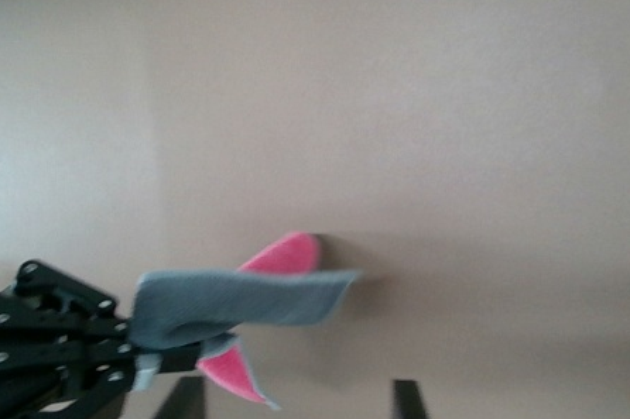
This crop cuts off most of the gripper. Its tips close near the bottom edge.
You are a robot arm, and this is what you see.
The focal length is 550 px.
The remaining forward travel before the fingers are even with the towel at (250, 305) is 13.6 cm.
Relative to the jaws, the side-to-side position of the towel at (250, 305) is 3.5 cm to the left.
